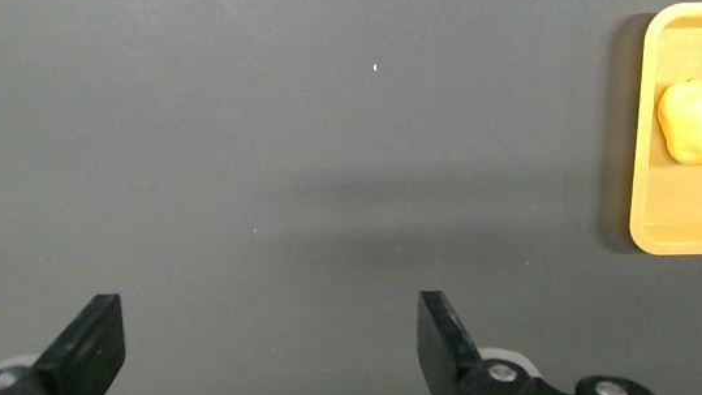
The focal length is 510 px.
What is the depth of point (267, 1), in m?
0.521
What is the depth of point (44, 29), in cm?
52.5
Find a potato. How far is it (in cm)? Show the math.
Pixel: (690, 120)
Endpoints: (687, 81), (687, 164)
Apparent size = 164 - 81 = 83 px
Real size ≈ 8.7 cm
Distance = focal length × real size / apparent size = 510 × 8.7 / 83 = 53.5 cm
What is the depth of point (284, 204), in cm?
55.4
